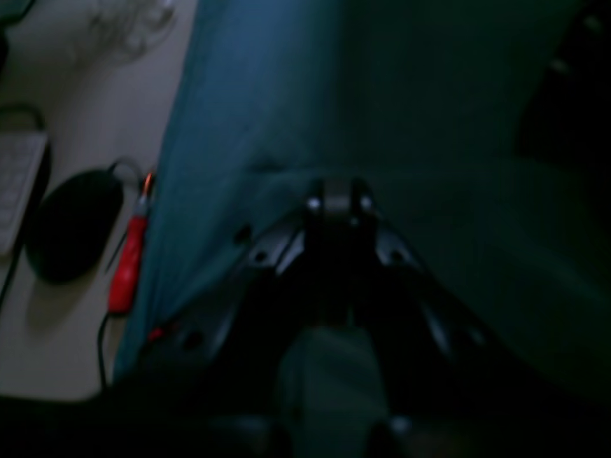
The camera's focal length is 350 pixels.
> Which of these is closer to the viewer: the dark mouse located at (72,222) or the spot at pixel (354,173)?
Looks like the spot at pixel (354,173).
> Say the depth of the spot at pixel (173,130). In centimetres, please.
Depth: 34.7 cm.
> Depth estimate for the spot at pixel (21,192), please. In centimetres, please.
Its depth is about 37.0 cm.
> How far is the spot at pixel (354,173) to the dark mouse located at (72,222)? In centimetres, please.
Straight line: 25.2 cm.
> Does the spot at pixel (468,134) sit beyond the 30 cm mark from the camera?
no
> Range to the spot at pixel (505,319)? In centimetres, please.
It's about 20.4 cm away.
